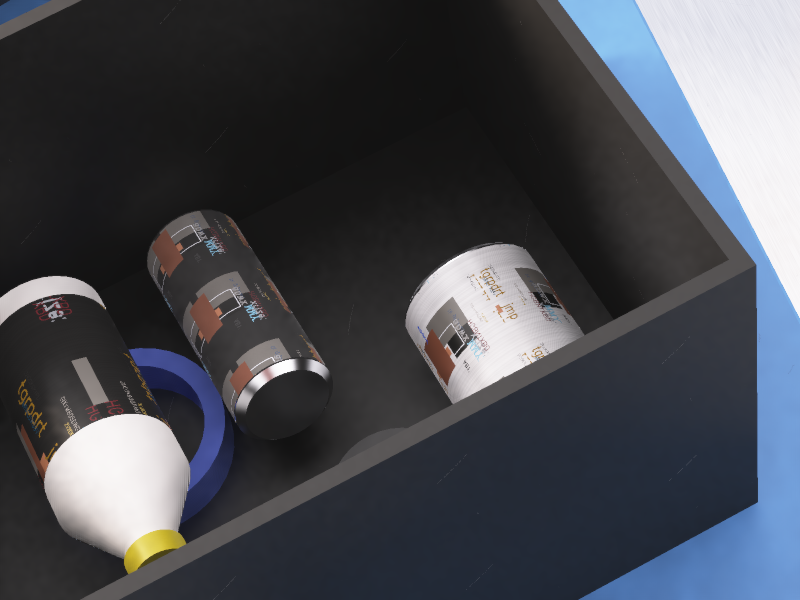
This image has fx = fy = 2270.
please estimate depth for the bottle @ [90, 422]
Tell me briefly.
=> Approximately 106.9 centimetres.
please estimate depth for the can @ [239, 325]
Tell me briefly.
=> Approximately 113.4 centimetres.
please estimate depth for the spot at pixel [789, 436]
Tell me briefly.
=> Approximately 114.1 centimetres.
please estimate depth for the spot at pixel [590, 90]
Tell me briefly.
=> Approximately 101.6 centimetres.
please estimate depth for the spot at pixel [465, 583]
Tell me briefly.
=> Approximately 103.7 centimetres.
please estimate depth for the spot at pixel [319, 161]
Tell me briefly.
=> Approximately 124.7 centimetres.
